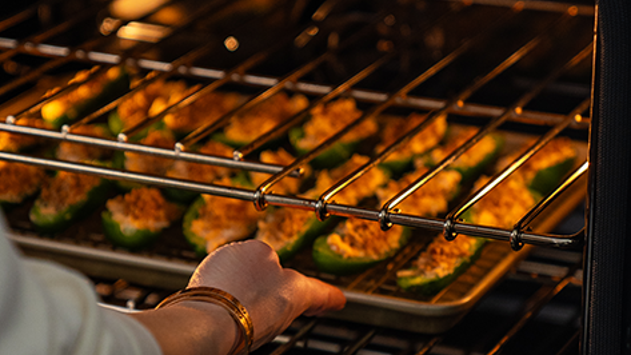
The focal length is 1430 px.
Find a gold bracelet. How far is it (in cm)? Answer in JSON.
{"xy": [240, 347], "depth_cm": 92.7}
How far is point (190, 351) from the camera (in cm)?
86.0
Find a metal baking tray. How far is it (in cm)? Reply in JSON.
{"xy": [355, 288], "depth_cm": 114.7}
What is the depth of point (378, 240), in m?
1.18
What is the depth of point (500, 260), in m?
1.19
